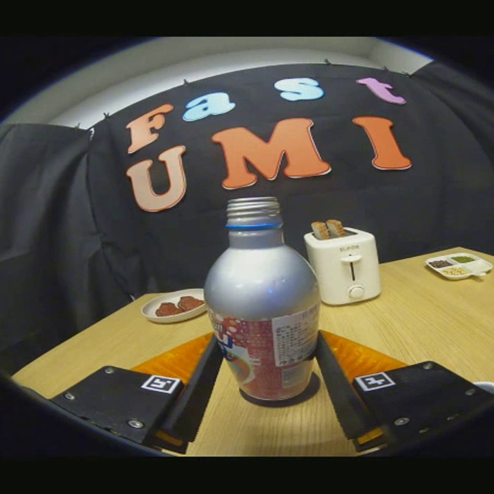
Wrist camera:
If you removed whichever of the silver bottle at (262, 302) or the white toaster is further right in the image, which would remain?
the silver bottle

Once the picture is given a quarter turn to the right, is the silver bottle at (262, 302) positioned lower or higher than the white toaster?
higher

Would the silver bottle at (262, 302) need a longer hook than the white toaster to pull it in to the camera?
no

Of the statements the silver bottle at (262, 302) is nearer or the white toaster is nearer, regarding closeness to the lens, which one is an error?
the white toaster is nearer

